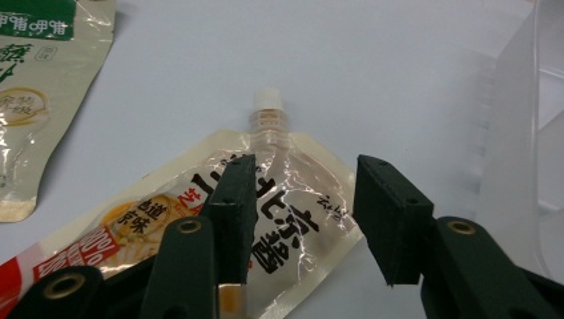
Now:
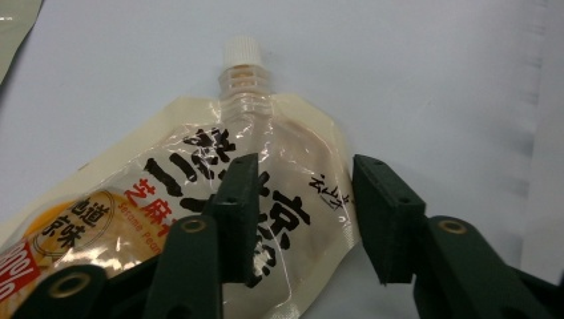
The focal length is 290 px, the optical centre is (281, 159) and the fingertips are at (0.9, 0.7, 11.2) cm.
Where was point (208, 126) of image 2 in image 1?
[239, 153]
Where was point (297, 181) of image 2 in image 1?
[308, 199]
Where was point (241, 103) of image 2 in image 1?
[266, 137]
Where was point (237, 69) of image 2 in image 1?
[265, 112]
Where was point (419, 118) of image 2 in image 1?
[398, 160]
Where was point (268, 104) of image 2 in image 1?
[286, 139]
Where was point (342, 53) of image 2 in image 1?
[343, 106]
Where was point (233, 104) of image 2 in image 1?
[260, 137]
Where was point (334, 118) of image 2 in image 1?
[336, 155]
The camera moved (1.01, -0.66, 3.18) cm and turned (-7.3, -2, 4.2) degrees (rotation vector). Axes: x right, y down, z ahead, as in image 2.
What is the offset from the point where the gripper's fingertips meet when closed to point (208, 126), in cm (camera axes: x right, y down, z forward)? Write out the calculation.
In image 1: (239, 153)
Lens distortion: small
Corrected for the turn = (239, 153) rotated by (7.3, 2, -4.2) degrees = (247, 119)
Disparity in x = 247 - 208 = 39 px
Pixels from centre = 247 - 281 = -34 px
Depth = (focal length * move right - pixels from centre * move ahead) / disparity = (290 * 1.01 - (-34) * 3.18) / 39 = (292.9 - (-108.12)) / 39 = 401.02 / 39 = 10.3 cm
Right of the camera = (x - centre x) * depth / focal length = (208 - 281) * 10.3 / 290 = -2.6 cm
Down from the camera = (y - centre y) * depth / focal length = (126 - 159) * 10.3 / 290 = -1.2 cm
From the fingertips = (right, down, depth) - fingertips = (-2.6, -1.2, 10.3) - (0.9, 0.7, 11.2) = (-3.5, -1.9, -0.9) cm
Would the fingertips close on that exact spot? no
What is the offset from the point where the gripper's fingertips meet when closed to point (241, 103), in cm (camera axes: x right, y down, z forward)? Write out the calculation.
In image 1: (266, 137)
Lens distortion: small
Corrected for the turn = (266, 137) rotated by (7.3, 2, -4.2) degrees = (273, 100)
Disparity in x = 273 - 241 = 32 px
Pixels from centre = 273 - 281 = -8 px
Depth = (focal length * move right - pixels from centre * move ahead) / disparity = (290 * 1.01 - (-8) * 3.18) / 32 = (292.9 - (-25.44)) / 32 = 318.34 / 32 = 9.9 cm
Right of the camera = (x - centre x) * depth / focal length = (241 - 281) * 9.9 / 290 = -1.4 cm
Down from the camera = (y - centre y) * depth / focal length = (103 - 159) * 9.9 / 290 = -1.9 cm
From the fingertips = (right, down, depth) - fingertips = (-1.4, -1.9, 9.9) - (0.9, 0.7, 11.2) = (-2.3, -2.6, -1.3) cm
Would the fingertips close on that exact spot? no
